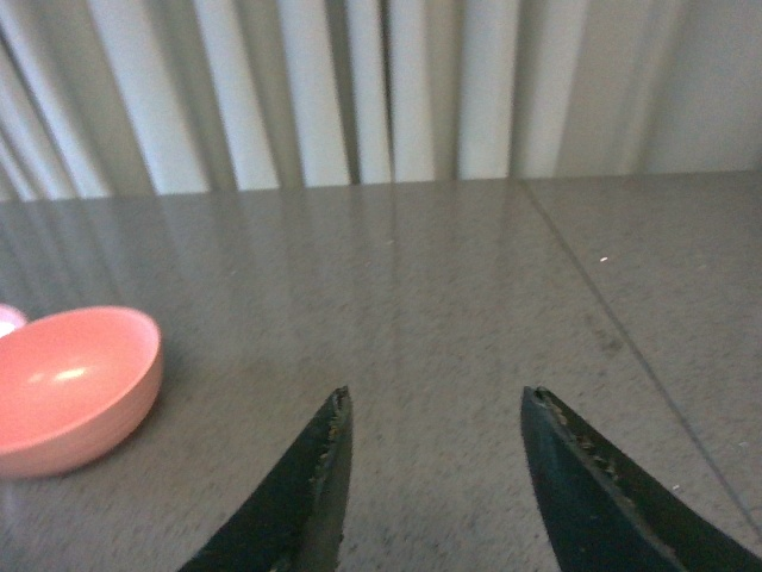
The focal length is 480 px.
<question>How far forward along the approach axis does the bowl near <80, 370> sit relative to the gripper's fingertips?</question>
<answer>Estimated 20.5 centimeters.</answer>
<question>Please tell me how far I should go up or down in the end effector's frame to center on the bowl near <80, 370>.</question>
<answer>It's 16.3 centimeters down.</answer>
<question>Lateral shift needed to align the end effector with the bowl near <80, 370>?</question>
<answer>Estimate: 24.0 centimeters left.</answer>
